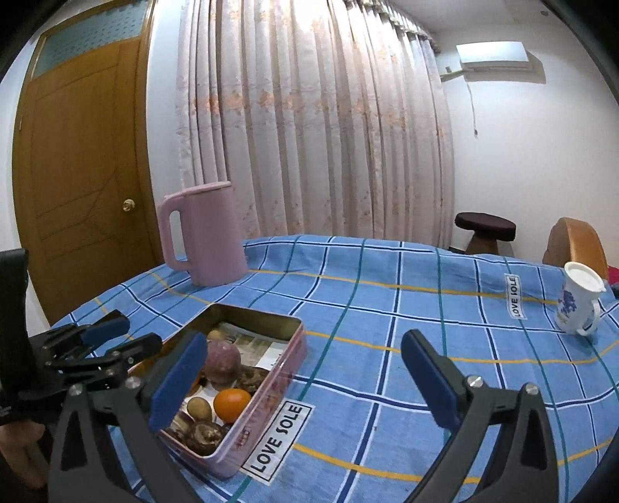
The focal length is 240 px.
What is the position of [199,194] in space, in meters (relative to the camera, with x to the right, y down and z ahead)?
(-0.203, -0.140, 0.425)

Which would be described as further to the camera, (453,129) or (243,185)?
(453,129)

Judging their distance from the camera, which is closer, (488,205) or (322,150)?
(322,150)

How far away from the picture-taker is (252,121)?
40.17 inches

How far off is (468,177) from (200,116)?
8.154ft

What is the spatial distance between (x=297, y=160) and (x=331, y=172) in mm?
232

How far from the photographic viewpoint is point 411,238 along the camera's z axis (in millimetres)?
1890

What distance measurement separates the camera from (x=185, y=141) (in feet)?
2.75

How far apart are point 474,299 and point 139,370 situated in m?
0.51

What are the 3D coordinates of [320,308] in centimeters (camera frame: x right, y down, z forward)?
(2.9, 7.1, 37.9)

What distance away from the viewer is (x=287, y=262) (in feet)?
1.73

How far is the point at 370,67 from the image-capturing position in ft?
3.85

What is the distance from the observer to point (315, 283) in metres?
0.46

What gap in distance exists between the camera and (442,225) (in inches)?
83.55

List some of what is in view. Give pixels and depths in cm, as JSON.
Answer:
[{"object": "counter", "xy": [387, 310], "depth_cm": 35.2}]

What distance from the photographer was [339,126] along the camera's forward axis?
1.25 m

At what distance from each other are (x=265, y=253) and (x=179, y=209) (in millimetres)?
232

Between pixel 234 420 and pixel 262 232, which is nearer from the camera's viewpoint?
pixel 234 420
